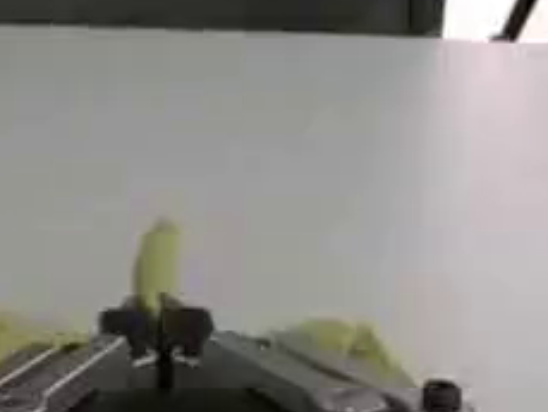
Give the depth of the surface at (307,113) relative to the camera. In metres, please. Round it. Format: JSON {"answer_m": 0.42}
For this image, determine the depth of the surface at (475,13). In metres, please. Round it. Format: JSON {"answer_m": 1.39}
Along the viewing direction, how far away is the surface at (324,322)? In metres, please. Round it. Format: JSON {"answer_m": 0.27}
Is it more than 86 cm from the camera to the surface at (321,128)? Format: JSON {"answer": false}
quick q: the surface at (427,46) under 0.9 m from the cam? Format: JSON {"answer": true}
